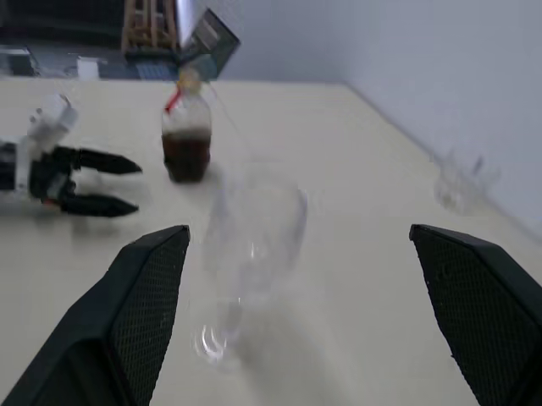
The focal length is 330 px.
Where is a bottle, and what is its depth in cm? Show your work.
Pixel: (187, 127)
Edges: (186, 71), (186, 182)
Size in the image = 182 - 71 = 111 px
True size ≈ 15.0 cm
Depth = focal length * true size / size in the image = 330 * 15.0 / 111 = 44.6 cm
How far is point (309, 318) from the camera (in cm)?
35.5
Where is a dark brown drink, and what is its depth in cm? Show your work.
Pixel: (187, 147)
Edges: (165, 157), (209, 154)
Size in the image = sqrt((209 - 165)^2 + (157 - 154)^2) = 44 px
True size ≈ 6.1 cm
Depth = focal length * true size / size in the image = 330 * 6.1 / 44 = 45.7 cm
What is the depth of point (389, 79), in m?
0.785
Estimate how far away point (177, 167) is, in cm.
46.2
